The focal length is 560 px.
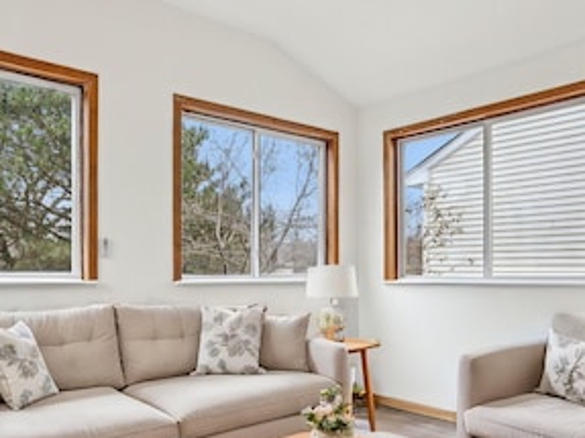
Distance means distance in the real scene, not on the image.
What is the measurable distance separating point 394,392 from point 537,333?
124 cm

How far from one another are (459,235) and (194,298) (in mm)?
2020

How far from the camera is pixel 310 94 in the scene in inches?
186

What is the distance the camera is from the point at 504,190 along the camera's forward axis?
13.5 feet

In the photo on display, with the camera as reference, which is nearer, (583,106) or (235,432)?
(235,432)

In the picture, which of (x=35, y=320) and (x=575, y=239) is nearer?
(x=35, y=320)

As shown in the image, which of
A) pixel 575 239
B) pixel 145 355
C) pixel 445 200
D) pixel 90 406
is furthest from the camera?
pixel 445 200

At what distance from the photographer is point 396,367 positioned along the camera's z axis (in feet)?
14.7

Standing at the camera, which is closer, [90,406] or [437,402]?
[90,406]

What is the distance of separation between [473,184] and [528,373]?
5.11ft

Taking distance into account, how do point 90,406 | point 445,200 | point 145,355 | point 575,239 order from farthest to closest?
point 445,200
point 575,239
point 145,355
point 90,406

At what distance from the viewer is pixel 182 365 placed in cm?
328

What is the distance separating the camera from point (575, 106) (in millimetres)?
3837

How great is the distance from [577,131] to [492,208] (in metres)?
0.71

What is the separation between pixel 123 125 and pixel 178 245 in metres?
0.87

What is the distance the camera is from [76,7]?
136 inches

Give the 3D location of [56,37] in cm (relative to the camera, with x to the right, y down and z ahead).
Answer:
(-144, -108, 335)

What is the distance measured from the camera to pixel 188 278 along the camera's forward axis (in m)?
3.95

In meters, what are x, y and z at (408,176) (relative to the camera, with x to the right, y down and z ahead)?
(0.91, -0.32, 4.73)

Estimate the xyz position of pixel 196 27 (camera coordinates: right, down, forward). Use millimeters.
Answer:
(-700, -1337, 4051)

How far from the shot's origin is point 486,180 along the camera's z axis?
422 cm

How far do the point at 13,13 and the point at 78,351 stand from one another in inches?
77.8

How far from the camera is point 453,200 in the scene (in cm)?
441
